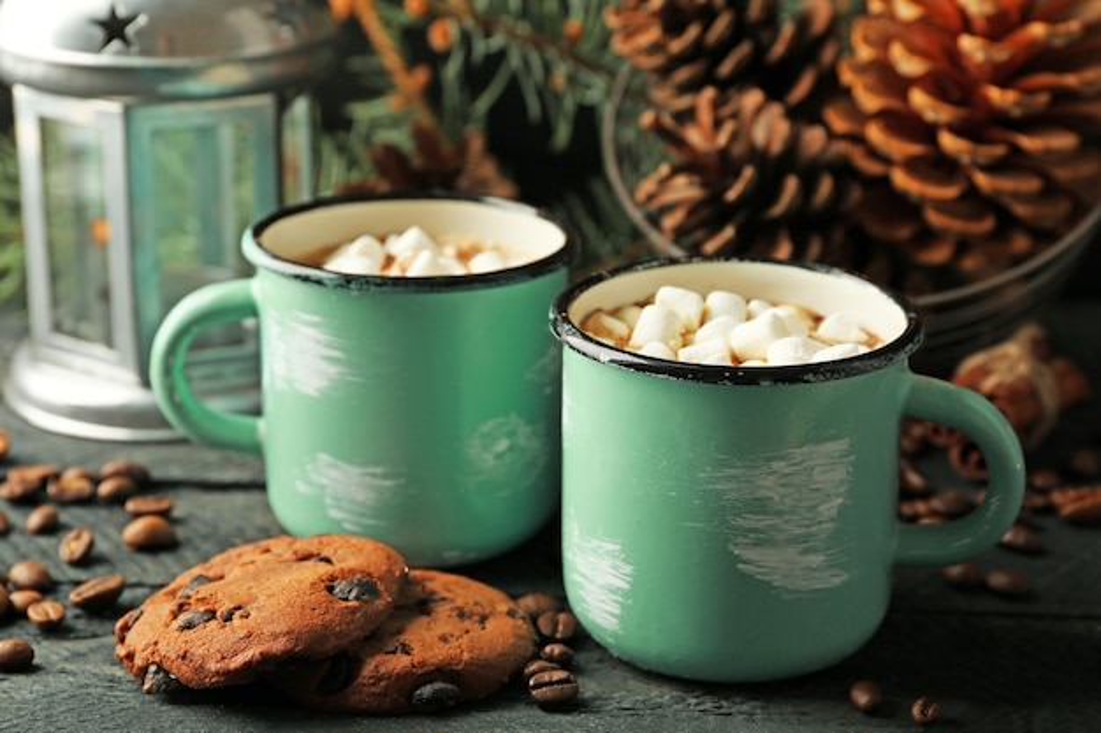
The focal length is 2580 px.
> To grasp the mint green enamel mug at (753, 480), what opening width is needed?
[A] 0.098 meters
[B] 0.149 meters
[A]
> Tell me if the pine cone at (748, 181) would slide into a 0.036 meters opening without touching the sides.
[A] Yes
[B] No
[B]
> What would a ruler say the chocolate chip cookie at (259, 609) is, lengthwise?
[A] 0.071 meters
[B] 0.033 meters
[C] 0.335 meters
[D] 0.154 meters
[A]
